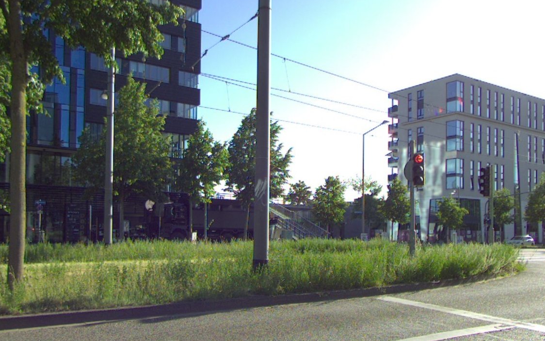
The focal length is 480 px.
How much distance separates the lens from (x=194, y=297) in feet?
26.0

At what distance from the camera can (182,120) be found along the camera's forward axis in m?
49.3

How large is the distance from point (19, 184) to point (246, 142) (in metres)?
30.2

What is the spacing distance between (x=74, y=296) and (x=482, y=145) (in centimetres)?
8445

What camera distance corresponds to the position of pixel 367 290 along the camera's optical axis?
1009 centimetres

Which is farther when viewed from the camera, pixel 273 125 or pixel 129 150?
pixel 273 125

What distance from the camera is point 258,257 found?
9.94 m

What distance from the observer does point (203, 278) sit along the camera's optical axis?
844cm

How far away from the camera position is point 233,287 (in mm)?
8665

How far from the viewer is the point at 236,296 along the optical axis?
819cm

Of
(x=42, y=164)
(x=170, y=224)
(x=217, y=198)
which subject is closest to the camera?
(x=170, y=224)

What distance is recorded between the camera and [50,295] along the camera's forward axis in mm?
7143

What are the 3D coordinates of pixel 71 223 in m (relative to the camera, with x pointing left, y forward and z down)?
(18.13, 41.02, 4.50)

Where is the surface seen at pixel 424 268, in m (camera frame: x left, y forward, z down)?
(-3.70, 12.02, 2.33)

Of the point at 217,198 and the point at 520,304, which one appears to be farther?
the point at 217,198

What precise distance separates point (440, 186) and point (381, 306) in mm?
74300

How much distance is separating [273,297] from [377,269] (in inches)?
123

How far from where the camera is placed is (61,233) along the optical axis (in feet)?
135

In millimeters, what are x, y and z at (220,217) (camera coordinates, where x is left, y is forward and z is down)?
(4266, 38405, 3627)

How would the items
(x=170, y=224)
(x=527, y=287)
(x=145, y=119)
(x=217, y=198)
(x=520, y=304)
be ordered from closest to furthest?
(x=520, y=304), (x=527, y=287), (x=145, y=119), (x=170, y=224), (x=217, y=198)

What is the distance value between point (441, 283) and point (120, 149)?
23344 millimetres

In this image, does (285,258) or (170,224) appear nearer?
(285,258)

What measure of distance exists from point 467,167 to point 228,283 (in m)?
77.6
